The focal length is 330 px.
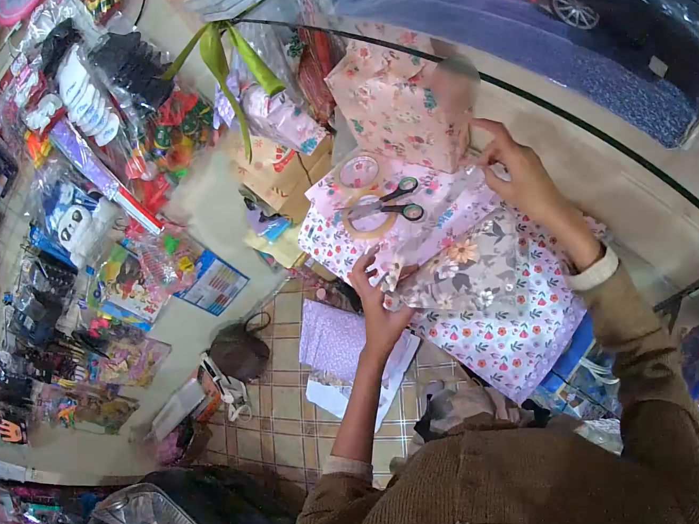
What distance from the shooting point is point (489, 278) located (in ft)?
1.243

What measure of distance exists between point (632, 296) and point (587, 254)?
0.247ft

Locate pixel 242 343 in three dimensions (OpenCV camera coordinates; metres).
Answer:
(-0.597, 0.433, 1.675)

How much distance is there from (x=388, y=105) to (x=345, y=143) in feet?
0.799

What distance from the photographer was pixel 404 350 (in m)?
1.369

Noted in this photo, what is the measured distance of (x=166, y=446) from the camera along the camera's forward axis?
1.393 metres

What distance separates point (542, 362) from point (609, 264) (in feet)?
0.670

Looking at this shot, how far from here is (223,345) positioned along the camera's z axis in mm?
1610

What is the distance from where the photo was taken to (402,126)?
49.7cm

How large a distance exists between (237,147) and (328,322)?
32.62 inches

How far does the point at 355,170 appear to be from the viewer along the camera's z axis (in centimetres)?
64.5

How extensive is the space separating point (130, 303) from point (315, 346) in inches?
32.86

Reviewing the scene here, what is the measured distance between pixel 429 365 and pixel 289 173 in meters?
1.002

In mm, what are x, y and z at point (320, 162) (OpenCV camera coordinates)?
(-105, -331, 1062)

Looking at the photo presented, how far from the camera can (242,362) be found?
1608 mm

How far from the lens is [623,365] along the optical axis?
0.891 ft

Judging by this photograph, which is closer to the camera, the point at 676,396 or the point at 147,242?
the point at 676,396

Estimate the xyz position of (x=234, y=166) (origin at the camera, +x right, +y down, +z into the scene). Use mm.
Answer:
(-424, -331, 1082)

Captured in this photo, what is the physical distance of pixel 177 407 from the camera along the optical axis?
1.509 m
